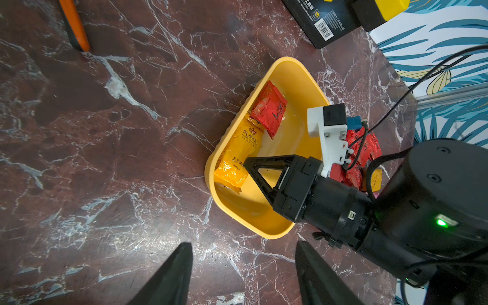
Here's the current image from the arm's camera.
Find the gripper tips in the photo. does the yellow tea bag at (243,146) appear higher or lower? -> The yellow tea bag at (243,146) is higher in the photo.
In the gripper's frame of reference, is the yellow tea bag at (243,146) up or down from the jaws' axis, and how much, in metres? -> You'd move 0.022 m down.
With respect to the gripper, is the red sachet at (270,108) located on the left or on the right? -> Right, judging by the image.
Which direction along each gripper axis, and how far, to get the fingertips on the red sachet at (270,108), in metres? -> Move the gripper 0.045 m right, 0.020 m up and 0.220 m forward.
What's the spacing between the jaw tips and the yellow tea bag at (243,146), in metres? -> It measures 0.172 m.
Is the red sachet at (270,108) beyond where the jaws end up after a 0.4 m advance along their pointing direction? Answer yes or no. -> No
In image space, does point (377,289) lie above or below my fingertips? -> In the image, point (377,289) is below the fingertips.
